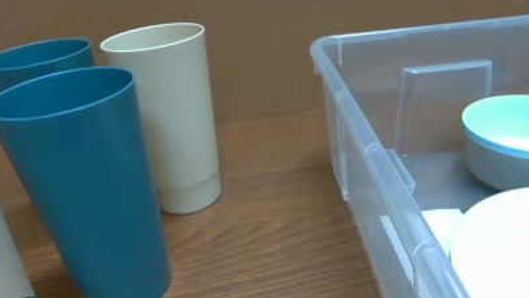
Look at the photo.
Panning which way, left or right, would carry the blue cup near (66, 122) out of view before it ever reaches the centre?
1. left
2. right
2

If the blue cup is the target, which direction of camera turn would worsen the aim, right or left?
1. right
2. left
1

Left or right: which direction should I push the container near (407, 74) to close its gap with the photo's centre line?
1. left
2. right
1

